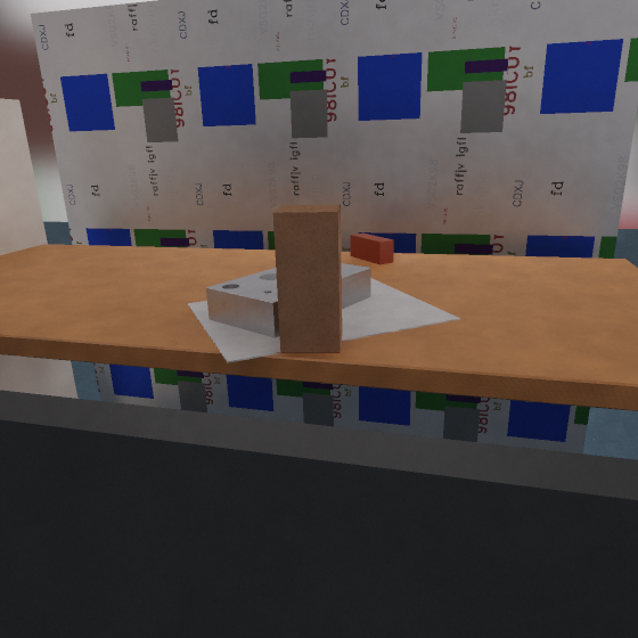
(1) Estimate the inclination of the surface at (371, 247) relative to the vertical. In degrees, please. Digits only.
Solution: 1
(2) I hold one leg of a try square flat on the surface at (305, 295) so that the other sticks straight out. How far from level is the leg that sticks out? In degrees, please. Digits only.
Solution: 0
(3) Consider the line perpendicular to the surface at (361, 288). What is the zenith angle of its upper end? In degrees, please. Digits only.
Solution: 90
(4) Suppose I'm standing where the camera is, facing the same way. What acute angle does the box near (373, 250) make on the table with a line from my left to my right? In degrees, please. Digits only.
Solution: 59
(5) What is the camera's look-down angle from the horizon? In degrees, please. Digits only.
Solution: 19
